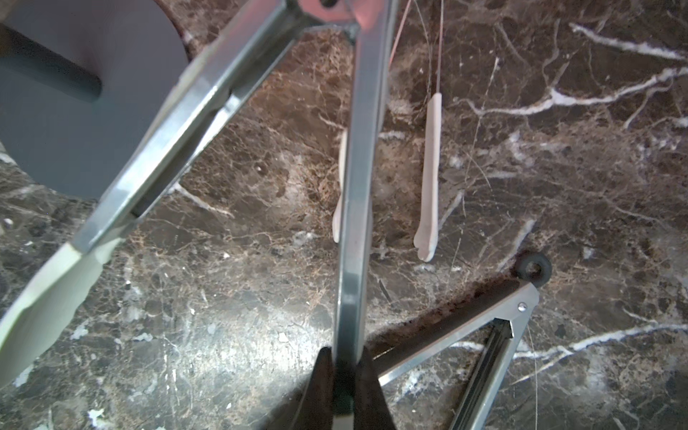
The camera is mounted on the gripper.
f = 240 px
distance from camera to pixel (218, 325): 174 mm
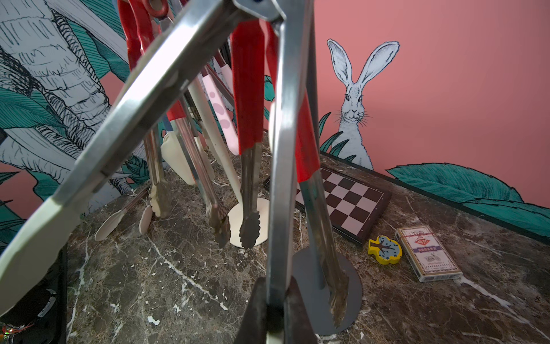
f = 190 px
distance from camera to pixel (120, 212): 576 mm
